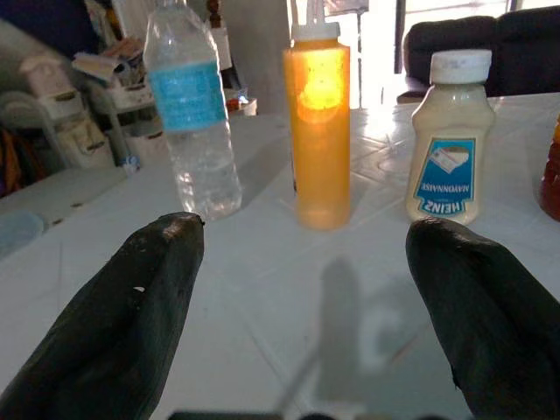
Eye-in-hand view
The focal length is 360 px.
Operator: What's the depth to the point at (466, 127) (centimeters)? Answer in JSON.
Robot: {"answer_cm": 25.6}
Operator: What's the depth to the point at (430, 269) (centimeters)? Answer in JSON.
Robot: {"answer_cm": 8.7}
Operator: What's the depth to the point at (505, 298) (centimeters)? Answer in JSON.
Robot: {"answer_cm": 6.3}
